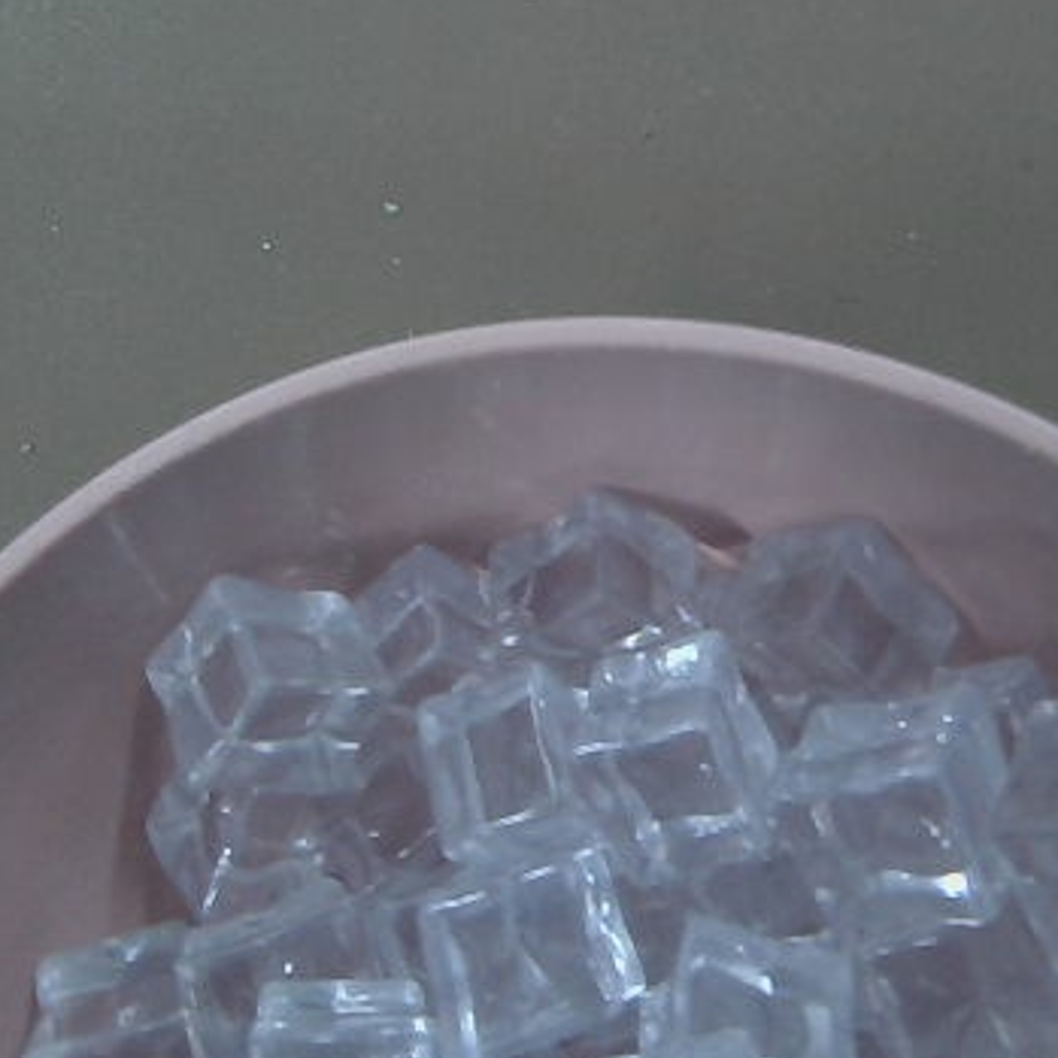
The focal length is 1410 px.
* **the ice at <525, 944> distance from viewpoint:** 178 mm.
